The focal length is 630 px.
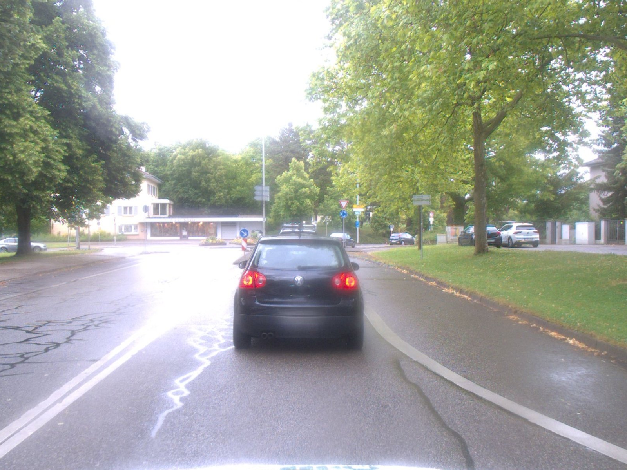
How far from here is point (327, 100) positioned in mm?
26597

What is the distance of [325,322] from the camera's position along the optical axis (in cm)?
766

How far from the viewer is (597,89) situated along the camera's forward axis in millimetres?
27729

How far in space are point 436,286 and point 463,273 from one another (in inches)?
93.4

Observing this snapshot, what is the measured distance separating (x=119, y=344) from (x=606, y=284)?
35.9ft

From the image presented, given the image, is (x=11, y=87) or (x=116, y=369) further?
(x=11, y=87)

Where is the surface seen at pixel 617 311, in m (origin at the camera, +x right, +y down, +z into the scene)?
(5.19, 1.24, 10.94)

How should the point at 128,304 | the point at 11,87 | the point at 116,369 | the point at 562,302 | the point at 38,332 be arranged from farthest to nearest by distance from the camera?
the point at 11,87, the point at 128,304, the point at 562,302, the point at 38,332, the point at 116,369

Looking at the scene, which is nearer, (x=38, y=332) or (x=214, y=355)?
(x=214, y=355)

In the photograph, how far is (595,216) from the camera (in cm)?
4698

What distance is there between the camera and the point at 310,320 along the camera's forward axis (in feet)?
25.2

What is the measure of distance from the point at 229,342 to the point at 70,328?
10.1ft

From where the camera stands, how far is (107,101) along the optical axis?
119 ft

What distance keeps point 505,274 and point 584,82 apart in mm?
8034

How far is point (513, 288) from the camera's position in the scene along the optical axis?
52.3 feet

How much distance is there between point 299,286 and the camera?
776 cm

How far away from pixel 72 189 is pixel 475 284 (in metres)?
24.5

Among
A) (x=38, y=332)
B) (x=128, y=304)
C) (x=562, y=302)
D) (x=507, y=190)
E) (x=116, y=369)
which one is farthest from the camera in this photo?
(x=507, y=190)

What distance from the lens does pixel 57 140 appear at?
101 ft

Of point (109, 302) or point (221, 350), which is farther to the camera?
point (109, 302)

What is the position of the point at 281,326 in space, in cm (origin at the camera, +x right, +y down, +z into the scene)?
(-39, 106, 773)

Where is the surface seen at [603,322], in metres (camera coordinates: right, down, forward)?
(4.54, 1.30, 10.04)

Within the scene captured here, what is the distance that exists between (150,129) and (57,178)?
7858 millimetres
